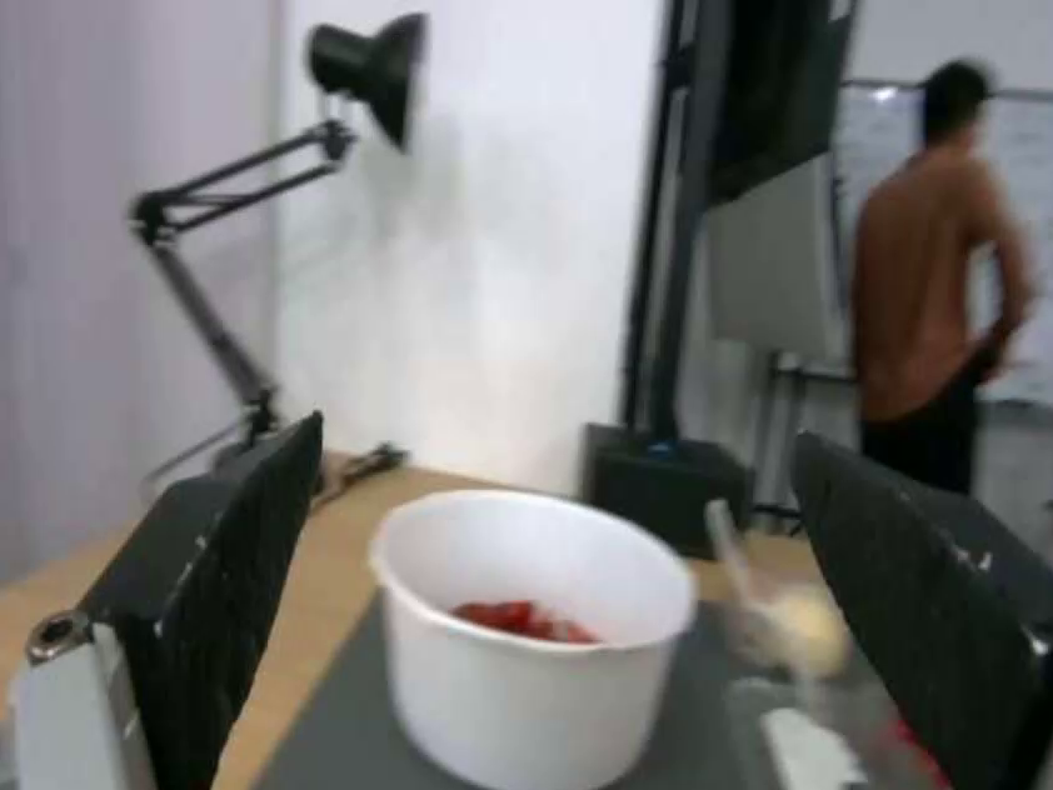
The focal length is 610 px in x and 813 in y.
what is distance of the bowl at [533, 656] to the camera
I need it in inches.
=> 13.8 inches
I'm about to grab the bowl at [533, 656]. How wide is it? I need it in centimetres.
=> 19.5 centimetres
